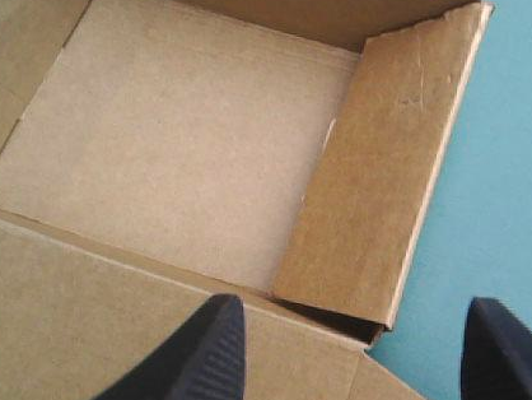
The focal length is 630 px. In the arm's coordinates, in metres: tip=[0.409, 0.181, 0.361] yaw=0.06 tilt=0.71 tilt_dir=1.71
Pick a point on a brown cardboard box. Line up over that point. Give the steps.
Brown cardboard box: at (190, 110)
Where the gripper would land: (368, 375)
Error right in the image: about -0.122 m
Error up in the image: about 0.171 m
Image right, in the arm's axes = (cos(yaw), sin(yaw)) = (cos(0.06), sin(0.06)) = (0.998, 0.060)
Image up, in the arm's axes = (-sin(yaw), cos(yaw)) = (-0.060, 0.998)
Move = error right * image right + error up * image up = -0.122 * (0.998, 0.060) + 0.171 * (-0.060, 0.998) = (-0.132, 0.163) m
Target = tip + move = (0.409, 0.181) + (-0.132, 0.163) = (0.277, 0.344) m
Length of the move = sqrt((-0.132)^2 + 0.163^2) = 0.210 m
Lined up before the move (within 0.02 m)? 0.210 >= 0.02, so no
